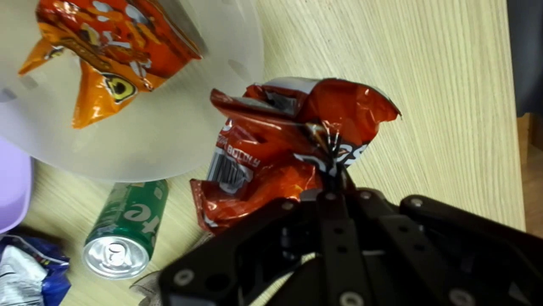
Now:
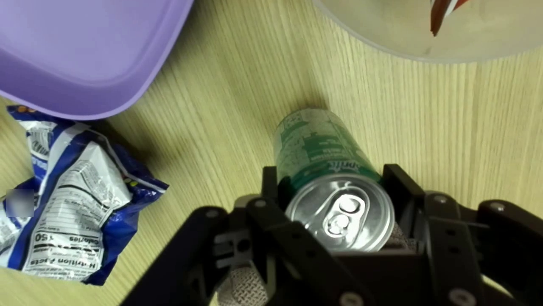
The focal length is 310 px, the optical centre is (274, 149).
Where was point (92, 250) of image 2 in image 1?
out of view
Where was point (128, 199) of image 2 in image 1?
[45, 274]
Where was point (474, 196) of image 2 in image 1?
hidden
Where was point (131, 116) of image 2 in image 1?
[36, 215]
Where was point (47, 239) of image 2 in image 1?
out of view
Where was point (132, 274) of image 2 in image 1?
out of view
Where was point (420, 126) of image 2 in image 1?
hidden
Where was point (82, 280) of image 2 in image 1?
out of view
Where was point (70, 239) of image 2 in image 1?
out of view
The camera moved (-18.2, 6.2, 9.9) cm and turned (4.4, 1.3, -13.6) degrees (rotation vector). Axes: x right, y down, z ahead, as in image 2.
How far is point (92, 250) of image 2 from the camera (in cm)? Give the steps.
In image 1: out of view, so can't triangulate
Depth by eye ≈ 24.4 cm
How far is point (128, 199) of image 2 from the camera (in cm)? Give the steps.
In image 1: (45, 274)
Lens distortion: small
Without the rotation = (45, 274) rotated by (-4.4, -1.3, 13.6) degrees = (0, 243)
Parallax in x = 0 − 128 = -128 px
Pixels from centre = 0 − 274 = -274 px
Depth = (focal length × move right − pixels from centre × move ahead) / parallax = (310 × (-18.2) − (-274) × 9.9) / (-128) = (-5642 − (-2712.6)) / (-128) = -2929.4 / (-128) = 22.9 cm
